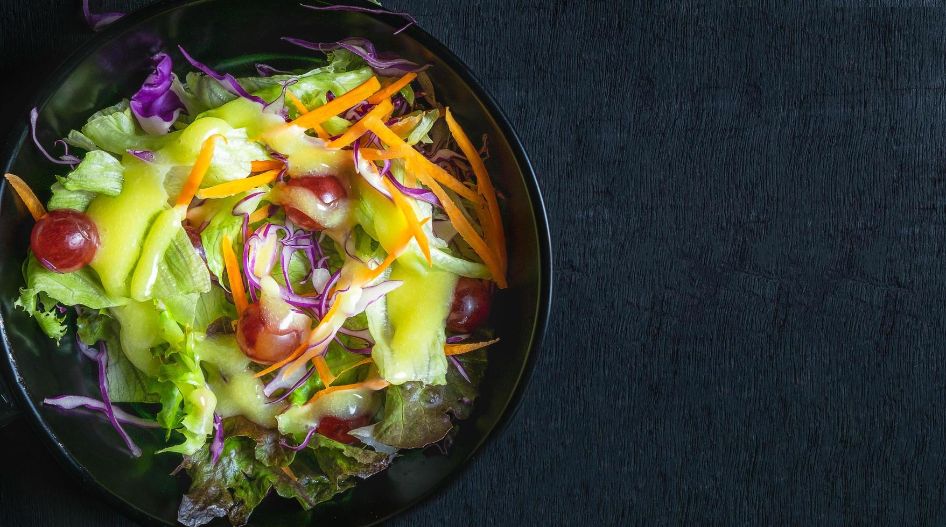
Q: What does the orange carrot strip located at (482, 189) measure across?
A: Around 0.2 inches.
Q: Using depth, how far is the shredded purple cabbage located at (366, 54) from the green lettuce leaf located at (428, 406)?
A: Around 4.7 inches.
Q: What's the real length of the shredded carrot located at (446, 200), longest dimension?
A: Around 2.7 inches.
Q: In the real world, how long is the orange carrot strip located at (482, 189)?
A: Around 2.2 inches.
